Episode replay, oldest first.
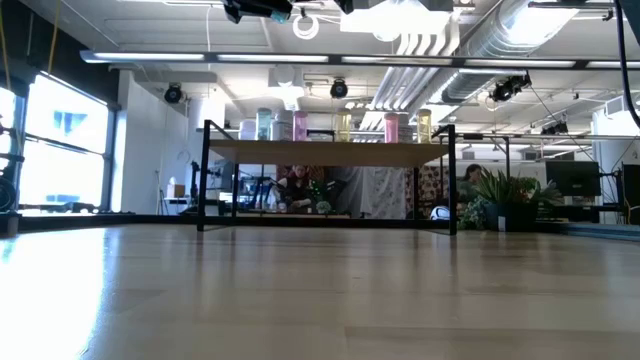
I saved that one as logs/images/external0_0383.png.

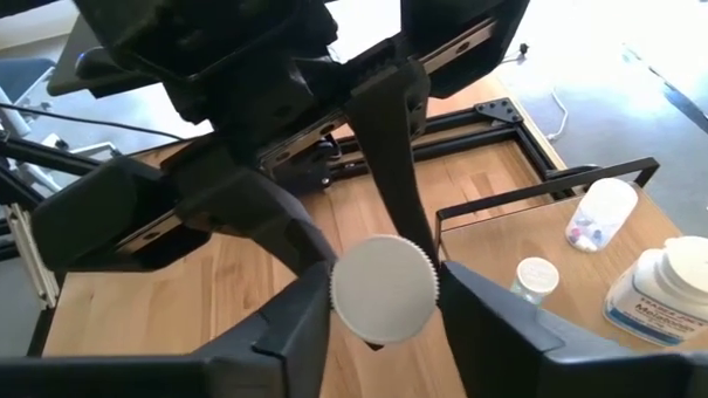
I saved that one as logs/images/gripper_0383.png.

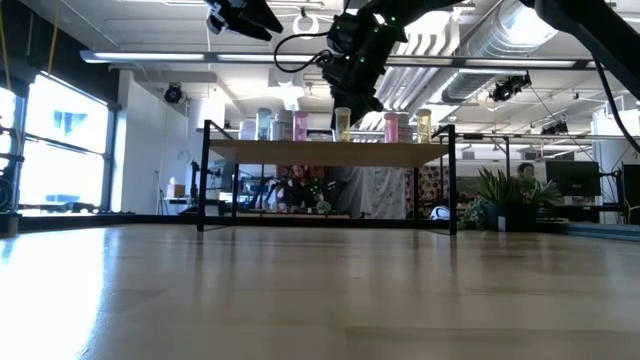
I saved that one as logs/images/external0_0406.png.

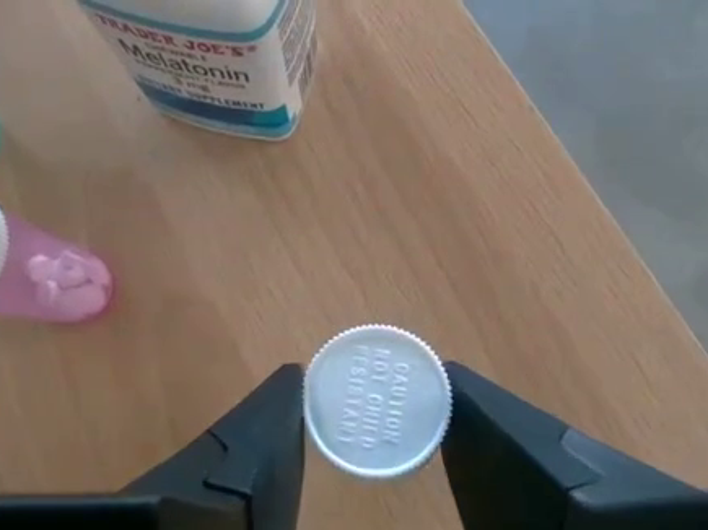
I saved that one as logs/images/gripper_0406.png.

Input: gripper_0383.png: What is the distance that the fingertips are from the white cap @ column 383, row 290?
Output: 0.4 inches.
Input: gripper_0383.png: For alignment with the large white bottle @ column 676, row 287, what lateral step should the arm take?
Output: That's 7.1 inches to the right.
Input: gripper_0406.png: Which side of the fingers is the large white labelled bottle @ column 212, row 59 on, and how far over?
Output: Something like 1.5 inches to the left.
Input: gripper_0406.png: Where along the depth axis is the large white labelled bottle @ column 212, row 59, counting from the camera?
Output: Around 4.7 inches.
